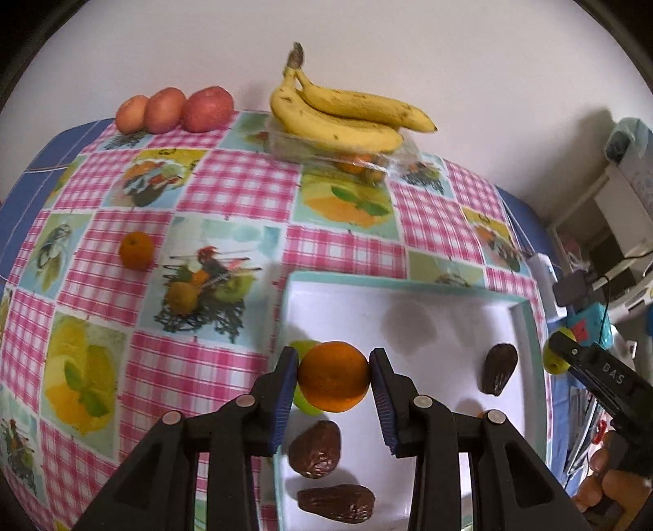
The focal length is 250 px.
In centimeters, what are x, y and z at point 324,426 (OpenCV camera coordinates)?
(-0.4, 9.2, 14.8)

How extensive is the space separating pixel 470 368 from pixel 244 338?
21.5cm

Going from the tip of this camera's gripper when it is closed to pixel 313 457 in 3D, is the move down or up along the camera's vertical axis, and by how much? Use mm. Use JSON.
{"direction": "down", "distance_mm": 72}

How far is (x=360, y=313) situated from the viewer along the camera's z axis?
21.4 centimetres

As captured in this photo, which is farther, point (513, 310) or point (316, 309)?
point (513, 310)

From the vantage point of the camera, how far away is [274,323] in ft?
0.64

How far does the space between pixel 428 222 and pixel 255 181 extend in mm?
209

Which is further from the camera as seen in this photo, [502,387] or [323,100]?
[323,100]

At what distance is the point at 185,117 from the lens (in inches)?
9.92

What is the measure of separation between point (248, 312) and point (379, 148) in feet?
0.74

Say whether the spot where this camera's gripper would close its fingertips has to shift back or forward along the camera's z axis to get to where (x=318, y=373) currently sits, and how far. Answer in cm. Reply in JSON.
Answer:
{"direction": "back", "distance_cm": 2.5}

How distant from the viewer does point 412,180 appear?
333mm

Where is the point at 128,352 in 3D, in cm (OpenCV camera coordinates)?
(-16.7, 5.4, 15.2)

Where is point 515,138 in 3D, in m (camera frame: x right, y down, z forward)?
(0.353, -0.284, 0.316)

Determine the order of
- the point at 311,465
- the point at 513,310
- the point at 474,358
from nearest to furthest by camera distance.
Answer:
the point at 311,465 → the point at 474,358 → the point at 513,310

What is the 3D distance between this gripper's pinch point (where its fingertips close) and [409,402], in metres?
0.06

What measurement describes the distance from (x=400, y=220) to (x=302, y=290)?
0.14 metres

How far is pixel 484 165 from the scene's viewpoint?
38.7cm

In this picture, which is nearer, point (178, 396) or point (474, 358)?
point (178, 396)

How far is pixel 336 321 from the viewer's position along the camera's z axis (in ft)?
0.68

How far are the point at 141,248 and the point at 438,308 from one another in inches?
11.18

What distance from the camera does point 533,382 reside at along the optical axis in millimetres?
212

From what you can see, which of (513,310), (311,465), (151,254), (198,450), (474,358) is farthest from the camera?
(513,310)

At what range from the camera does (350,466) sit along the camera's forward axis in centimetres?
15.6

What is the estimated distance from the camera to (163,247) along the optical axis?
0.20m

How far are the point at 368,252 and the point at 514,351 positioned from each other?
185mm

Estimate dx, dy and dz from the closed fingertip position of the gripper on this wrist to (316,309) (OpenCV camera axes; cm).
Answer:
(-1.1, -1.6, 7.5)
